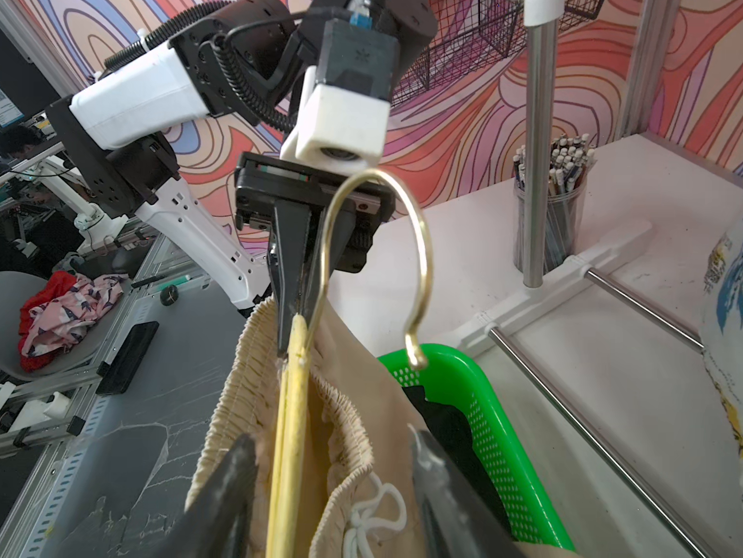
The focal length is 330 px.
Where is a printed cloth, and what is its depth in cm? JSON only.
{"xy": [64, 318], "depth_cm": 98.0}
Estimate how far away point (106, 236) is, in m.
1.216
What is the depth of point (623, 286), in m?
0.451
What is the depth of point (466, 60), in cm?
61.4
